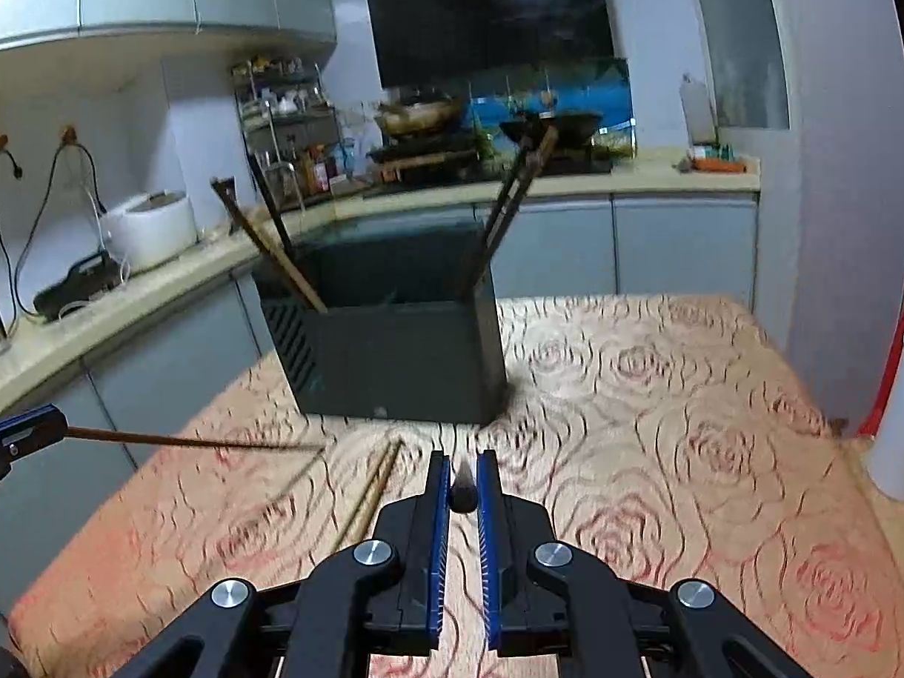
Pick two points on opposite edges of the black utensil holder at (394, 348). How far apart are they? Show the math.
Actual size ≈ 16.7 cm
Edge pixels: (374, 233), (385, 418)
Apparent size = √((385 - 374)² + (418 - 233)²) = 185 px
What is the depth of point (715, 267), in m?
1.04
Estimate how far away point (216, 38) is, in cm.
102.0
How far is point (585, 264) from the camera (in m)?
1.15
